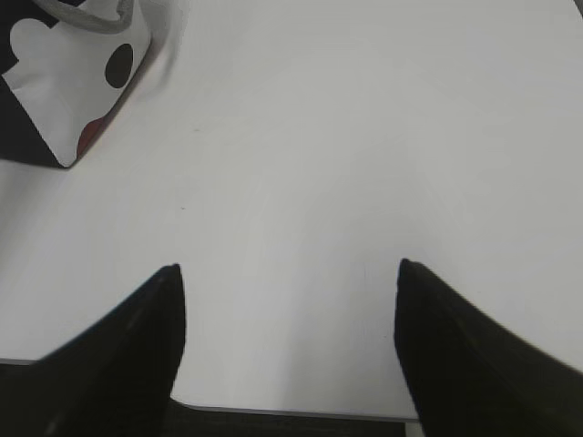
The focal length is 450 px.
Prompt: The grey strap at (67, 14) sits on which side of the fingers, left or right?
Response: left

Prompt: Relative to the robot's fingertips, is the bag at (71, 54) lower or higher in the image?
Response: higher

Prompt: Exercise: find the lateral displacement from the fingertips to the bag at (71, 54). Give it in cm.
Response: left by 19 centimetres

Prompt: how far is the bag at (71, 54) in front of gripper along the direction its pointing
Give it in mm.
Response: around 329 millimetres

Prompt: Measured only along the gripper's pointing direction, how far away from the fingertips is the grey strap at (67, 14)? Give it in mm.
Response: around 303 millimetres

